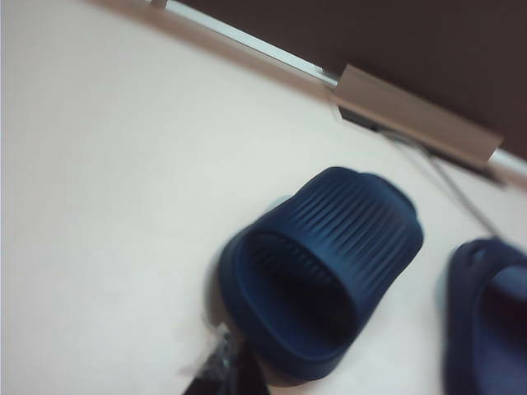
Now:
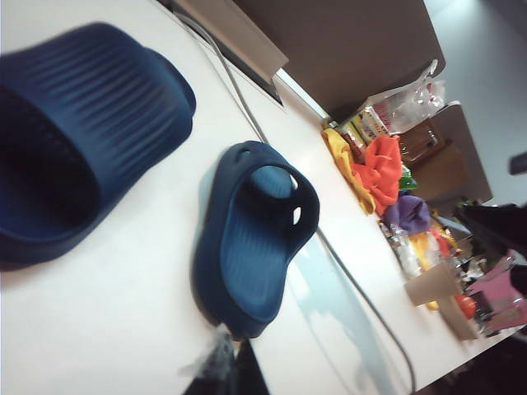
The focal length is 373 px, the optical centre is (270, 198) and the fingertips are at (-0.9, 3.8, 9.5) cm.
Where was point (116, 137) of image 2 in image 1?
[362, 261]
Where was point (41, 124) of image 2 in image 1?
[309, 259]
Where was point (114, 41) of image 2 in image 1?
[348, 180]
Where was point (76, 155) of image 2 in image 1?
[337, 282]
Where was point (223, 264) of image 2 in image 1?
[480, 381]
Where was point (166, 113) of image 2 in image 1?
[400, 231]
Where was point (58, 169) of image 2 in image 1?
[321, 294]
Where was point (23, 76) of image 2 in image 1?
[290, 223]
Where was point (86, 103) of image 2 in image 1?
[336, 236]
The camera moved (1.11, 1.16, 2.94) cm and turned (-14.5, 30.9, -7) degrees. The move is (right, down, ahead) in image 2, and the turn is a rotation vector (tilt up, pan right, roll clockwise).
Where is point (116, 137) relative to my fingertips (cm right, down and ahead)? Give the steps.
Same point in image 1: (362, 261)
Lens distortion: small
With the camera's turn undone = (362, 261) rotated by (14.5, -30.9, 7) degrees = (153, 162)
Shift in x = 153 - 116 = 37 px
Pixels from centre = 153 - 270 = -117 px
Depth = (focal length · move right - pixels from centre · move ahead) / shift = (373 · 1.11 - (-117) · 2.94) / 37 = (414.03 - (-343.98)) / 37 = 758.01 / 37 = 20.5 cm
Right of the camera = (x - centre x) · depth / focal length = (116 - 270) · 20.5 / 373 = -8.5 cm
Down from the camera = (y - centre y) · depth / focal length = (137 - 198) · 20.5 / 373 = -3.4 cm
From the fingertips = (right, down, depth) - fingertips = (-8.5, -3.4, 20.5) - (-0.9, 3.8, 9.5) = (-7.6, -7.2, 11.0) cm
Between the fingers? no
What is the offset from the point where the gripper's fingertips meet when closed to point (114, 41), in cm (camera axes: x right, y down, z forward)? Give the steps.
Same point in image 1: (348, 180)
Lens distortion: small
With the camera's turn undone = (348, 180) rotated by (14.5, -30.9, 7) degrees = (147, 75)
Shift in y = 75 - 41 = 34 px
Pixels from centre = 75 - 198 = -123 px
Depth = (focal length · move down - pixels from centre · move ahead) / shift = (373 · 1.16 - (-123) · 2.94) / 34 = (432.68 - (-361.62)) / 34 = 794.3 / 34 = 23.4 cm
Right of the camera = (x - centre x) · depth / focal length = (114 - 270) · 23.4 / 373 = -9.8 cm
Down from the camera = (y - centre y) · depth / focal length = (41 - 198) · 23.4 / 373 = -9.8 cm
From the fingertips = (right, down, depth) - fingertips = (-9.8, -9.8, 23.4) - (-0.9, 3.8, 9.5) = (-8.9, -13.6, 13.9) cm
Between the fingers? no
